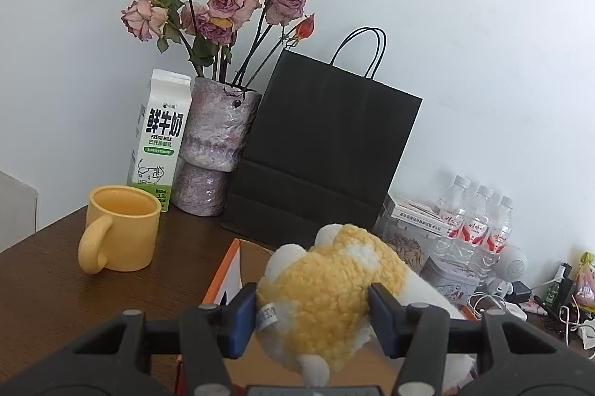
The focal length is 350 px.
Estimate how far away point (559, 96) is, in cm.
63.9
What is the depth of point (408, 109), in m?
0.549
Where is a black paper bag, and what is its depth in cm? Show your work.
Location: (329, 136)
Edge pixels: (258, 111), (397, 164)
Apparent size = √((397 - 258)² + (164 - 111)²) = 149 px
Physical size ≈ 24.9 cm
Depth = focal length · physical size / apparent size = 350 · 24.9 / 149 = 58.5 cm
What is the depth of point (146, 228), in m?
0.376
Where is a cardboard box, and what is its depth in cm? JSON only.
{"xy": [364, 368], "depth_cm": 36.6}
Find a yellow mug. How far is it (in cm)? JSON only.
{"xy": [118, 239], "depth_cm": 35.4}
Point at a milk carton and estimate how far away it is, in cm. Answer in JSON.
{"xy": [162, 117], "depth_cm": 50.6}
